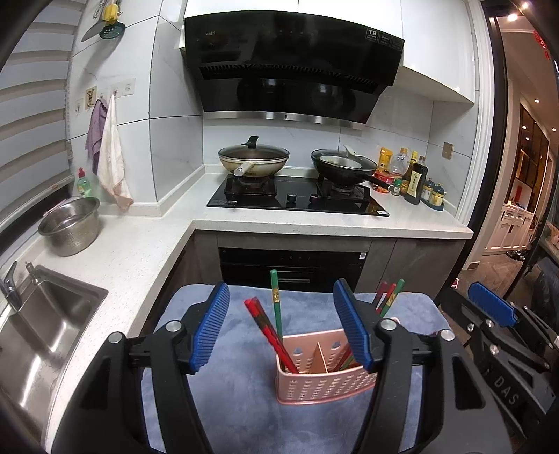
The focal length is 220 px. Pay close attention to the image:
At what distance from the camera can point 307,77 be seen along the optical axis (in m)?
0.812

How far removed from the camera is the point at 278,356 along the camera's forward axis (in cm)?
23.2

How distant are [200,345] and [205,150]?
1270 mm

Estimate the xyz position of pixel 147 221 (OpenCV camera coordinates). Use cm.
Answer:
(-48.1, -1.8, 67.5)

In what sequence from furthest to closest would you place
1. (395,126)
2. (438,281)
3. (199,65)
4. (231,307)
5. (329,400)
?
(395,126) > (438,281) > (199,65) > (231,307) > (329,400)

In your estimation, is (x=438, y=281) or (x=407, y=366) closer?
(x=407, y=366)

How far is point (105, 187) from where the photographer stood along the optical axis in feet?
1.903

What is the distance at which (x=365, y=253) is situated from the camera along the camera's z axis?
82.9cm

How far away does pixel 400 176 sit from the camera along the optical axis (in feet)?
3.694

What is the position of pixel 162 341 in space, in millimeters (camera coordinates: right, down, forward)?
(-46, 46, 67)

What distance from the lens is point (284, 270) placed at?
33.82 inches

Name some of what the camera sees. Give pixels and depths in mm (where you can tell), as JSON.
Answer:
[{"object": "pink perforated holder", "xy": [323, 382], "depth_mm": 223}, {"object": "blue-grey towel", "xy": [245, 412]}]

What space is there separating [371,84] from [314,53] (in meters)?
0.327

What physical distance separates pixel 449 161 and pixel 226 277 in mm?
1391

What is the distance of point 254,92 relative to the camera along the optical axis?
0.906 metres

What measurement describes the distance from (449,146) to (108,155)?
1683mm

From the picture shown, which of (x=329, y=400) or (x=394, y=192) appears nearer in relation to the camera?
(x=329, y=400)

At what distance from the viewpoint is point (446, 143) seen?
95.6 centimetres
